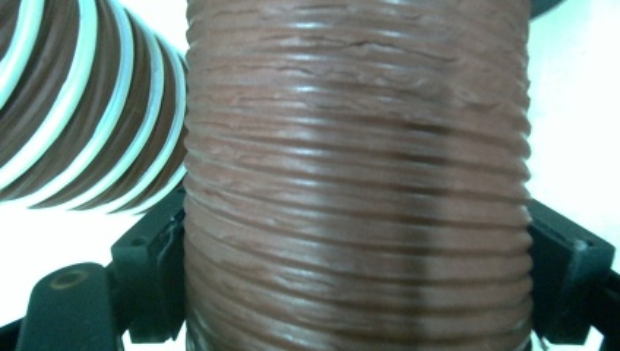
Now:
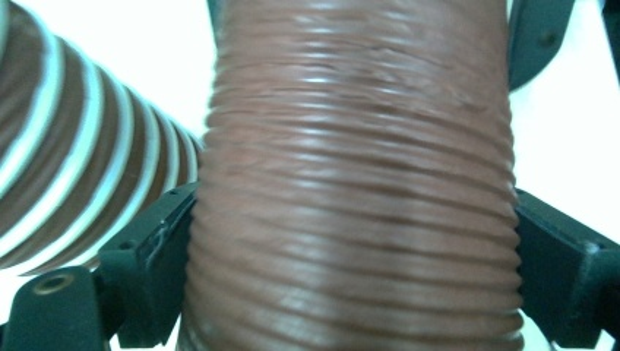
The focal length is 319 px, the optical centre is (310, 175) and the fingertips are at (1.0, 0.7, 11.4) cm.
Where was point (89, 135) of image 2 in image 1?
[85, 60]
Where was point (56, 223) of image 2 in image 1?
[58, 155]
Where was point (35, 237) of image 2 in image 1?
[36, 169]
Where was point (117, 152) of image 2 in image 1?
[118, 82]
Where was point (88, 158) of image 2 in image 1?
[86, 87]
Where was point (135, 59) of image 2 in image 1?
out of view
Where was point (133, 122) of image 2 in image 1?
[135, 49]
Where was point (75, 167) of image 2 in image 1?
[73, 97]
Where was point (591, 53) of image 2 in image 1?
out of view
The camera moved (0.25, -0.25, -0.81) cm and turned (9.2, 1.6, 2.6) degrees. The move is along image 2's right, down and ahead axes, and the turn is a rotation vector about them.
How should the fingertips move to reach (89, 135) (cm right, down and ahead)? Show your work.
Match in image 1: (85, 60)
Lens distortion: small
With the camera's turn undone = (85, 60) rotated by (-9.2, -1.6, -2.6) degrees = (77, 124)
Disparity in x = 77 − 89 = -12 px
Pixels from centre = 77 − 310 = -233 px
Depth = (focal length × move right − pixels from centre × move ahead) ÷ disparity = (319 × 0.25 − (-233) × (-0.81)) ÷ (-12) = (79.75 − 188.73) ÷ (-12) = -108.98 ÷ (-12) = 9.1 cm
Right of the camera = (x − centre x) × depth ÷ focal length = (89 − 310) × 9.1 ÷ 319 = -6.3 cm
Down from the camera = (y − centre y) × depth ÷ focal length = (135 − 175) × 9.1 ÷ 319 = -1.1 cm
From the fingertips = (right, down, depth) − fingertips = (-6.3, -1.1, 9.1) − (1.0, 0.7, 11.4) = (-7.3, -1.8, -2.3) cm
Would closing now pinch that exact spot? no
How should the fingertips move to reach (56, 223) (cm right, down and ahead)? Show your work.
Match in image 1: (58, 155)
Lens distortion: small
With the camera's turn undone = (58, 155) rotated by (-9.2, -1.6, -2.6) degrees = (42, 218)
Disparity in x = 42 − 56 = -14 px
Pixels from centre = 42 − 310 = -268 px
Depth = (focal length × move right − pixels from centre × move ahead) ÷ disparity = (319 × 0.25 − (-268) × (-0.81)) ÷ (-14) = (79.75 − 217.08) ÷ (-14) = -137.33 ÷ (-14) = 9.8 cm
Right of the camera = (x − centre x) × depth ÷ focal length = (56 − 310) × 9.8 ÷ 319 = -7.8 cm
Down from the camera = (y − centre y) × depth ÷ focal length = (223 − 175) × 9.8 ÷ 319 = 1.5 cm
From the fingertips = (right, down, depth) − fingertips = (-7.8, 1.5, 9.8) − (1.0, 0.7, 11.4) = (-8.8, 0.8, -1.6) cm
Would closing now pinch that exact spot? no
